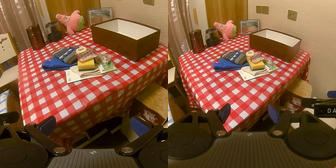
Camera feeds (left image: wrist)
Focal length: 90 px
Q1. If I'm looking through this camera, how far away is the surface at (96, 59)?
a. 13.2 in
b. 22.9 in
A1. a. 13.2 in

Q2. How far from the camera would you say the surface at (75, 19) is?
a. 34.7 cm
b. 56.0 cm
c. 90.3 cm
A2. b. 56.0 cm

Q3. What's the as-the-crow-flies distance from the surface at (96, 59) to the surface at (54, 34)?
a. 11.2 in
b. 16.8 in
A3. b. 16.8 in

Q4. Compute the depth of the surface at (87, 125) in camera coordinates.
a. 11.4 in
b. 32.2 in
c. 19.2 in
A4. a. 11.4 in

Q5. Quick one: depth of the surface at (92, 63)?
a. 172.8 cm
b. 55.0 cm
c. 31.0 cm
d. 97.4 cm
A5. c. 31.0 cm

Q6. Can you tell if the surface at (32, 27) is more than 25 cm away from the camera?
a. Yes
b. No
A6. a. Yes

